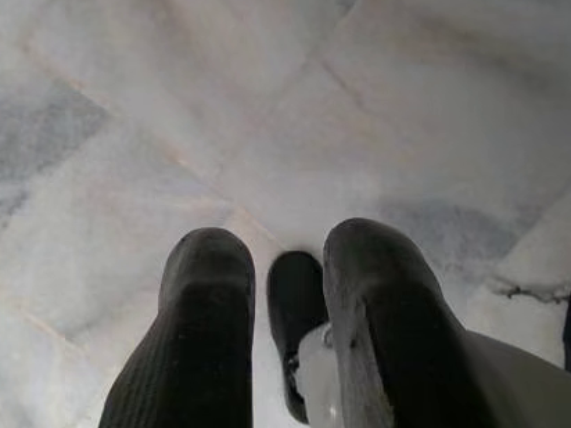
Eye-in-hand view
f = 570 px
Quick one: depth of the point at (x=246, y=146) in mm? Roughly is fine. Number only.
656
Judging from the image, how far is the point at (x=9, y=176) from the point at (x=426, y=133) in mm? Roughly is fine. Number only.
492
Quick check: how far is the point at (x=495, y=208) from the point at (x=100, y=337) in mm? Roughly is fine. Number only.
486
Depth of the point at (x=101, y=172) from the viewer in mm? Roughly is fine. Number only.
650
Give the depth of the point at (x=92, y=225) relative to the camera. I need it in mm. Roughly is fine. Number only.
650
